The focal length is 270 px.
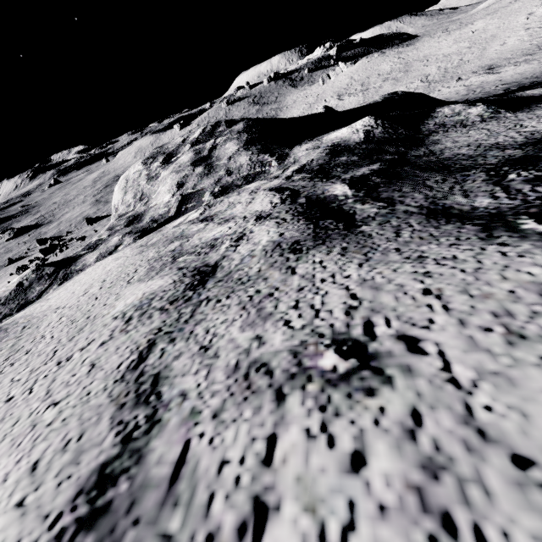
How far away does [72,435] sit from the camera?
2.71 feet

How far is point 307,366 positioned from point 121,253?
2.84 meters

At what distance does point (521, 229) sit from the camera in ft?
3.41

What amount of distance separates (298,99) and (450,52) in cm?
4382

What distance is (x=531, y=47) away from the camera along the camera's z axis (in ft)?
99.7

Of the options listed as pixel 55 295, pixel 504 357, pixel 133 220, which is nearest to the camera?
pixel 504 357

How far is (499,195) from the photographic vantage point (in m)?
1.34

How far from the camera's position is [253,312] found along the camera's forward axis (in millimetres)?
1072

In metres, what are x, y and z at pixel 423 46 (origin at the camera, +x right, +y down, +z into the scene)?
(30.60, -45.01, 54.25)

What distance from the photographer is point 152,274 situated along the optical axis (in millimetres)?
1782

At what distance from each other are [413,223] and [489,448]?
1.07 m

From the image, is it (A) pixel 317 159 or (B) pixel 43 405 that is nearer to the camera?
(B) pixel 43 405

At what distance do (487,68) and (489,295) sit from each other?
1857 inches

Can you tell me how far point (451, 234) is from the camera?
1.16 meters

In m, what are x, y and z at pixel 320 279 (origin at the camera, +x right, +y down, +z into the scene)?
(0.21, 0.04, 1.13)

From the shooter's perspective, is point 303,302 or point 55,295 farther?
point 55,295

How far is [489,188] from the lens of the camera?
143 centimetres

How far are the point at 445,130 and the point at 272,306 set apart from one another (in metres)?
3.13

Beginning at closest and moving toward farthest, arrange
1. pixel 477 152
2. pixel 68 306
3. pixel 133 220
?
1. pixel 68 306
2. pixel 477 152
3. pixel 133 220

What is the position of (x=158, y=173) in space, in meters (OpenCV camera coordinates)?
(-2.29, -2.00, 5.54)

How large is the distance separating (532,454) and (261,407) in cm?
52

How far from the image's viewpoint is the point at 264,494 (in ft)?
1.72
